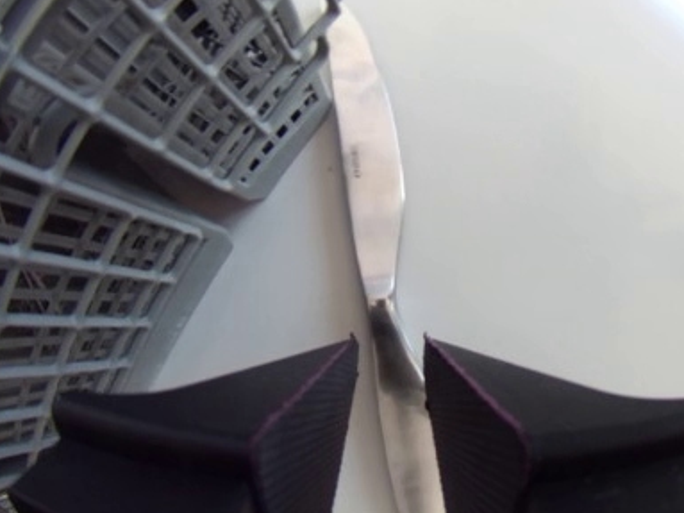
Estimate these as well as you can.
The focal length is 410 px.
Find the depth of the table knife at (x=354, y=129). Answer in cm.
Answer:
14.0 cm
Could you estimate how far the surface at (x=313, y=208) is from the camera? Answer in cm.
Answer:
14.3 cm
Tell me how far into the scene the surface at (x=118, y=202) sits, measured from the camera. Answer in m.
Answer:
0.084 m
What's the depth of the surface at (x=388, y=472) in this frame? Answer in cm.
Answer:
13.1 cm
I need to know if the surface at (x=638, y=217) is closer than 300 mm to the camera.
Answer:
yes
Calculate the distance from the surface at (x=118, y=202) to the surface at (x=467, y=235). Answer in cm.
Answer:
10.7 cm
